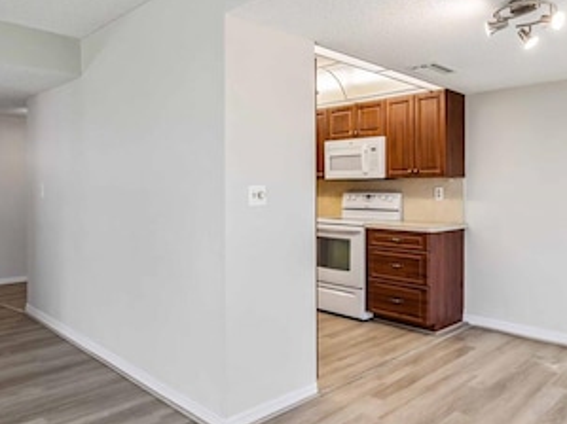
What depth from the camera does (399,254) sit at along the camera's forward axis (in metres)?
4.44

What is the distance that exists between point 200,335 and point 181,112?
4.34ft

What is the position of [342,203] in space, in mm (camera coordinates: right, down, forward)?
(744, -122, 5692)

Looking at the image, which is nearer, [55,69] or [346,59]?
[346,59]

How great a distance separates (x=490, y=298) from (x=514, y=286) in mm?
280

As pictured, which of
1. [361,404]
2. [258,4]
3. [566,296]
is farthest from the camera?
[566,296]

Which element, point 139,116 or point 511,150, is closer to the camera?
point 139,116

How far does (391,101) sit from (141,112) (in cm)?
249

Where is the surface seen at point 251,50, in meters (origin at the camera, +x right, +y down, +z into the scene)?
(-0.16, -0.93, 2.72)

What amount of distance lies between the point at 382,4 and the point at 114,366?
3111 mm

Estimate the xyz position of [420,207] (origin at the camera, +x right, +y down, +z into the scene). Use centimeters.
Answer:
(147, -6, 491)

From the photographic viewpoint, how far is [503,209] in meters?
4.22

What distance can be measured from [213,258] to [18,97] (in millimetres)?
3704

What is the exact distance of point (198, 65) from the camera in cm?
281

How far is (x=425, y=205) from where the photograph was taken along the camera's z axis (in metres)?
4.85

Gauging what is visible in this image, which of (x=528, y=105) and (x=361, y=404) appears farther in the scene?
(x=528, y=105)

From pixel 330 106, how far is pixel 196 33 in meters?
2.75

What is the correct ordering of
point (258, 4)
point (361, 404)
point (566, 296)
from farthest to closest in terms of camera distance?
1. point (566, 296)
2. point (361, 404)
3. point (258, 4)

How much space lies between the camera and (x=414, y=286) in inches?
169

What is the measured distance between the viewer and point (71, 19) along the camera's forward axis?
12.1 feet

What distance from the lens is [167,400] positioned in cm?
316

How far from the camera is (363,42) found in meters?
3.01

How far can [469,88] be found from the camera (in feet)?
13.6
